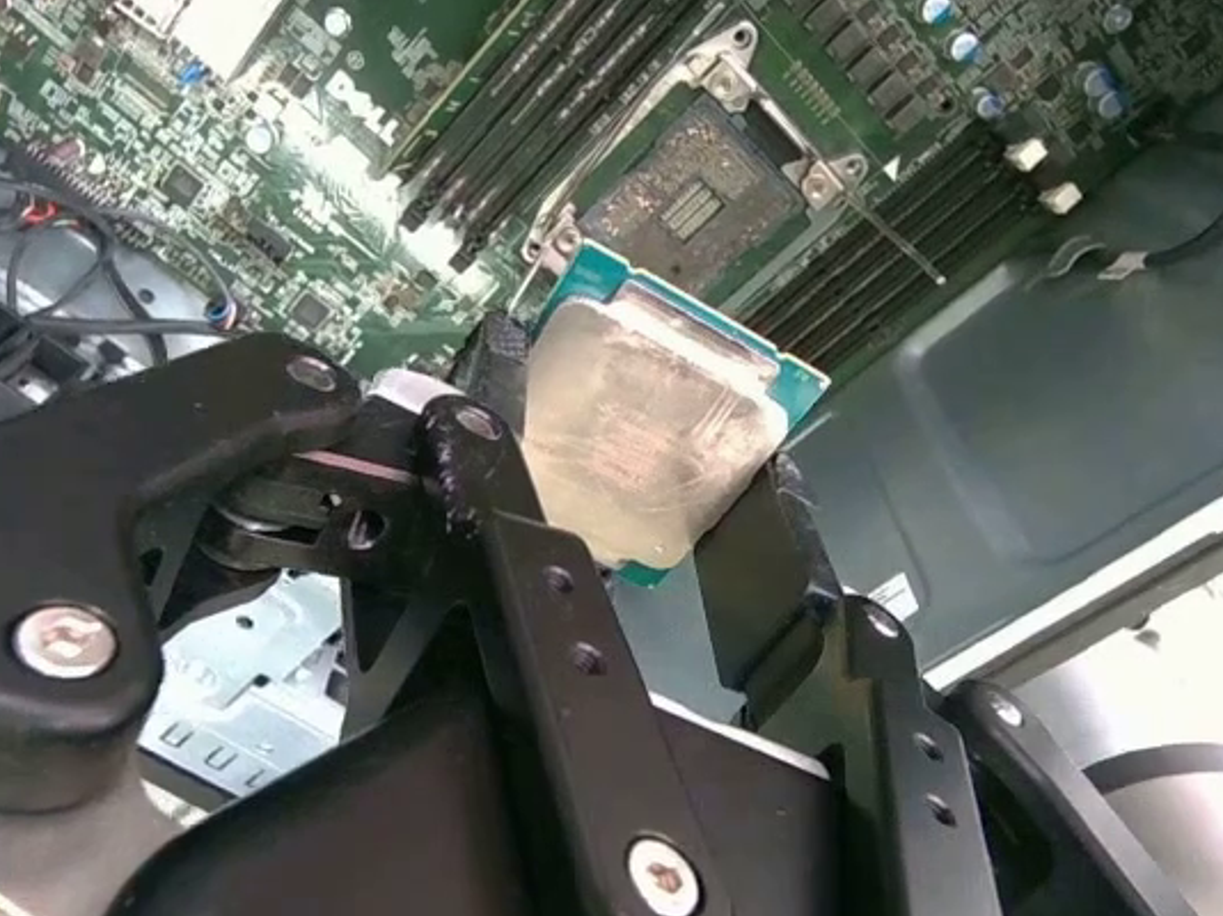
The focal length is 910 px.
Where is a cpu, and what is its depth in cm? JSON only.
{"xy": [651, 422], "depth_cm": 14.3}
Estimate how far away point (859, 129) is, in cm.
29.0
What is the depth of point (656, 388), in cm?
13.9
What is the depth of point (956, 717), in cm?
11.1
